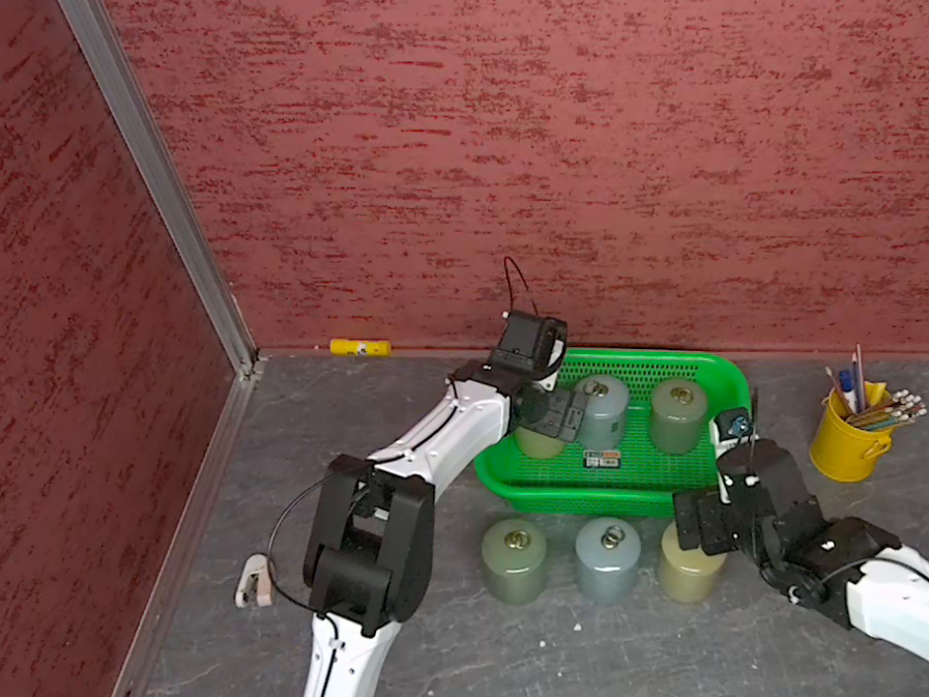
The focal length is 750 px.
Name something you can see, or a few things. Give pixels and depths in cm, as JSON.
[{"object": "yellow glue stick", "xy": [366, 347], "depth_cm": 124.6}]
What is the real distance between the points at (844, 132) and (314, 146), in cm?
68.7
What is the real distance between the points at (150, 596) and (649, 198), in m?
0.871
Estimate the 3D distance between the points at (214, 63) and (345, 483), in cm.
60.5
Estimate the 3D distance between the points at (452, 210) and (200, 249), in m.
0.371
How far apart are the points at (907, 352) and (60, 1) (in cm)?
125.7
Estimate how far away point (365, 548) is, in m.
0.634
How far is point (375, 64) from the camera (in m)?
0.894
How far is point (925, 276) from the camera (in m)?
1.153
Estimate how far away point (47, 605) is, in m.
0.806
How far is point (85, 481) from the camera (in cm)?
86.7
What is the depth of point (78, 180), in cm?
85.6
